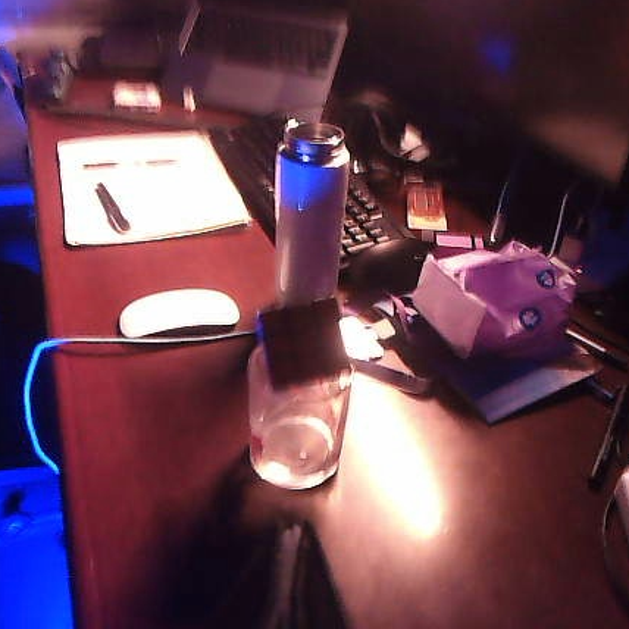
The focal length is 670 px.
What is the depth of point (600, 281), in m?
0.767
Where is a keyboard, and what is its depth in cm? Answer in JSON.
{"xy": [246, 147], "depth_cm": 102.0}
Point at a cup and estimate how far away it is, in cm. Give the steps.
Pixel: (297, 419)
Edge pixels: (251, 412), (344, 427)
Span in pixels = √((344 - 251)² + (427 - 412)²) = 94 px
True span ≈ 7.0 cm
Distance = focal length · true span / span in pixels = 670 · 7.0 / 94 = 49.9 cm
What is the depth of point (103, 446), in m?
0.529
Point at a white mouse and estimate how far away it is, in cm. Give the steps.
Pixel: (166, 312)
Edge pixels: (120, 317), (235, 304)
Span in pixels = √((235 - 120)² + (317 - 304)²) = 116 px
True span ≈ 11.3 cm
Distance = focal length · true span / span in pixels = 670 · 11.3 / 116 = 65.3 cm
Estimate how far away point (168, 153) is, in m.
1.009
